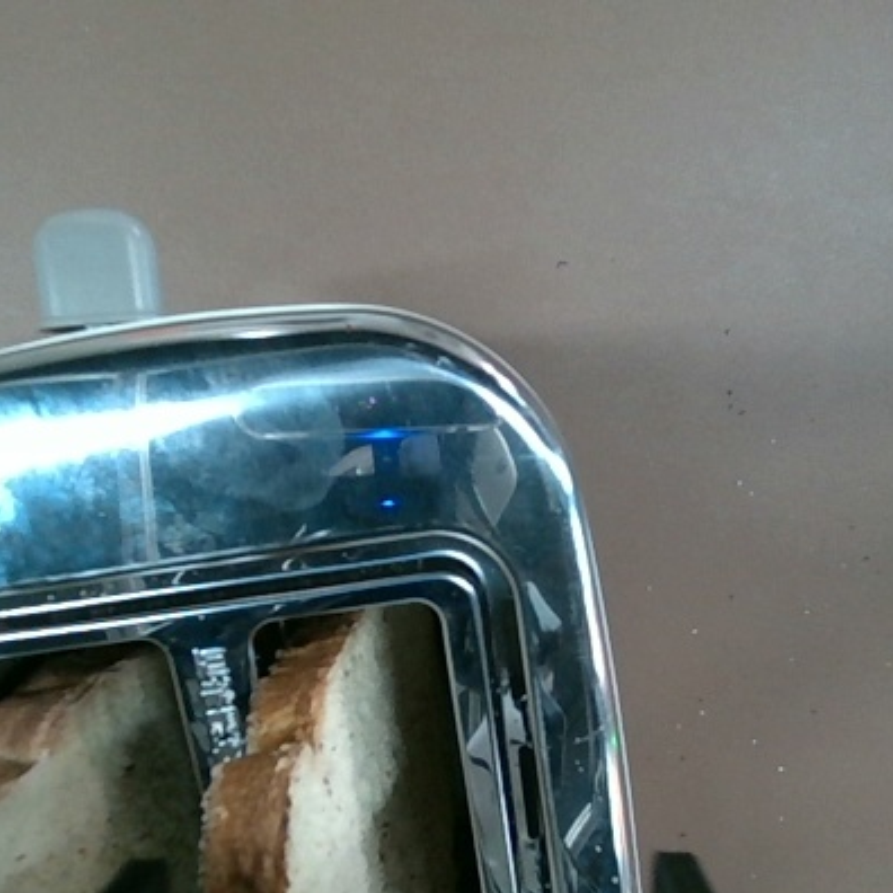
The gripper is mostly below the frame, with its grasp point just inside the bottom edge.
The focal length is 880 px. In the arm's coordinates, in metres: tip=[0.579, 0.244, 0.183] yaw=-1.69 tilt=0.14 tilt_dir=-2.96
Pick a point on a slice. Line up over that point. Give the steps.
Slice: pixel (325, 824)
Spot straight below the gripper: (418, 823)
Gap right in the image ~ -0.014 m
Gap up in the image ~ 0.019 m
Image right, in the arm's axes = (cos(yaw), sin(yaw)) = (cos(-1.69), sin(-1.69)) = (-0.119, -0.993)
Image up, in the arm's axes = (-sin(yaw), cos(yaw)) = (0.993, -0.119)
Move = gap right * image right + gap up * image up = -0.014 * (-0.119, -0.993) + 0.019 * (0.993, -0.119) = (0.021, 0.012) m
New position = tip + move = (0.579, 0.244) + (0.021, 0.012) = (0.600, 0.256) m
Length of the move = sqrt(0.021**2 + 0.012**2) = 0.024 m
Already lined up (within 0.02 m)? 0.024 >= 0.02, so no
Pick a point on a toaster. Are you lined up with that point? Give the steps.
Toaster: pixel (186, 485)
Spot straight below the gripper: (418, 823)
Gap right in the image ~ -0.037 m
Gap up in the image ~ 0.076 m
Image right, in the arm's axes = (cos(yaw), sin(yaw)) = (cos(-1.69), sin(-1.69)) = (-0.119, -0.993)
Image up, in the arm's axes = (-sin(yaw), cos(yaw)) = (0.993, -0.119)
Move = gap right * image right + gap up * image up = -0.037 * (-0.119, -0.993) + 0.076 * (0.993, -0.119) = (0.080, 0.028) m
New position = tip + move = (0.579, 0.244) + (0.080, 0.028) = (0.659, 0.272) m
Length of the move = sqrt(0.080**2 + 0.028**2) = 0.085 m
Lined up (within 0.02 m)? 0.085 >= 0.02, so no
